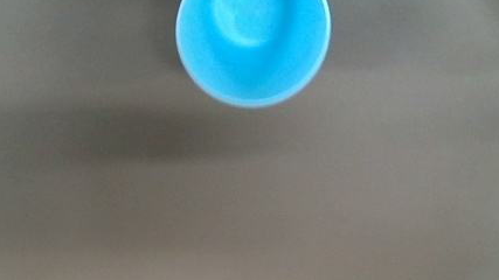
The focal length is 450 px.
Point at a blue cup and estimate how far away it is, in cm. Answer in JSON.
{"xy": [254, 14], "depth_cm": 29.2}
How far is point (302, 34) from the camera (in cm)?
26.8
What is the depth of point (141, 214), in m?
0.376
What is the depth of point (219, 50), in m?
0.290
